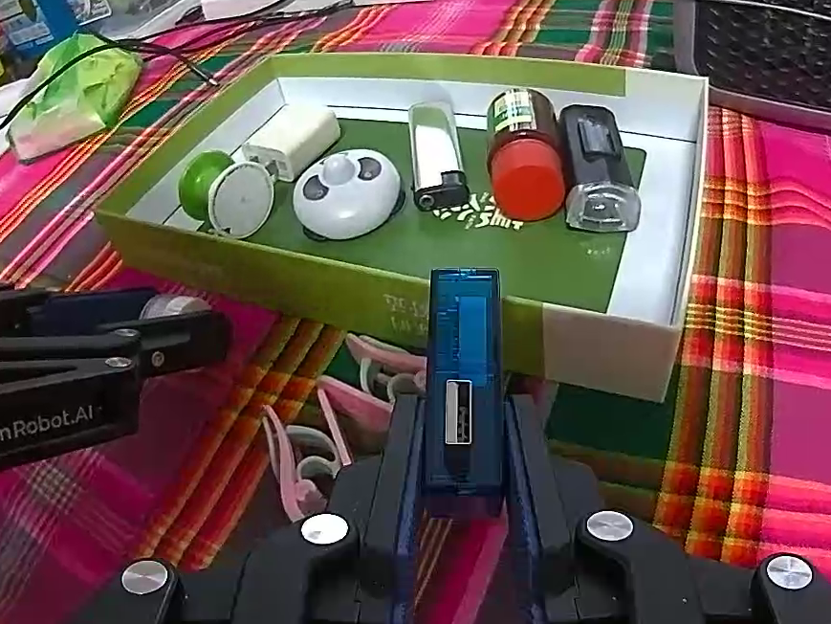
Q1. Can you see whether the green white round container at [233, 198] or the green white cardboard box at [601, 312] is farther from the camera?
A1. the green white round container

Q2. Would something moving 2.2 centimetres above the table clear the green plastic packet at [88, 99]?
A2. nope

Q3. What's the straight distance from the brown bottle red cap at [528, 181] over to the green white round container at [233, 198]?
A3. 12.2 centimetres

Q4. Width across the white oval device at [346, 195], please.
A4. 4.5 centimetres

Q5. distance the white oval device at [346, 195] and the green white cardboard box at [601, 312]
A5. 10.9 centimetres

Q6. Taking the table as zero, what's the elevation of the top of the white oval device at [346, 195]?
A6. 2.7 centimetres

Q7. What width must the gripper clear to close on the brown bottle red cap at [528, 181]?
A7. 2.7 centimetres

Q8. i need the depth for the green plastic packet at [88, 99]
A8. 35.6 centimetres

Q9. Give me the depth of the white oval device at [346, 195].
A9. 23.1 centimetres

